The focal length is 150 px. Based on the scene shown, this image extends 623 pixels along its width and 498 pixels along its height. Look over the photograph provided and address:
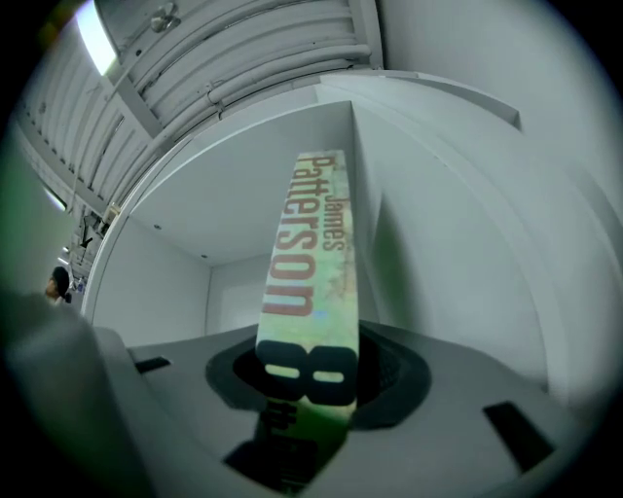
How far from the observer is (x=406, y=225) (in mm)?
86

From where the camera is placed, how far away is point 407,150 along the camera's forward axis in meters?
0.062

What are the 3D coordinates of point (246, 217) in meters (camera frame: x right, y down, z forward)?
(-0.108, -0.048, 0.217)

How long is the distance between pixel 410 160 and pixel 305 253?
76mm

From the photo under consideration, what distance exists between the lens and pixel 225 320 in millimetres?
274

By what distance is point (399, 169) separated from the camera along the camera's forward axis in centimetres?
7.6

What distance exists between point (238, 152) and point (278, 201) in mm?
84

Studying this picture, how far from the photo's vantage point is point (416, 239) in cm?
7.8

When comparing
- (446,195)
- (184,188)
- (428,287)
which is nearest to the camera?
(446,195)

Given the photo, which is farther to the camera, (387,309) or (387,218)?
(387,309)

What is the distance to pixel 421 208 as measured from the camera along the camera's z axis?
6.7 cm

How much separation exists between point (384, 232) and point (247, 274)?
293 millimetres

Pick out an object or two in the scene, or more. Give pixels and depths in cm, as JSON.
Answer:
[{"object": "green-and-cream paperback book", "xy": [310, 244], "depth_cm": 8.4}]

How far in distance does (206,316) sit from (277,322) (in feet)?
1.165

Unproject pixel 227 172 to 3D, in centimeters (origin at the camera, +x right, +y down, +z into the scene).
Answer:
(-10.4, -8.9, 14.8)

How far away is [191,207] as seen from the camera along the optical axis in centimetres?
17.8

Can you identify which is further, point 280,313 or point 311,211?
point 311,211

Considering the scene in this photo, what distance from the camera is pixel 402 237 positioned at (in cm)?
9.5
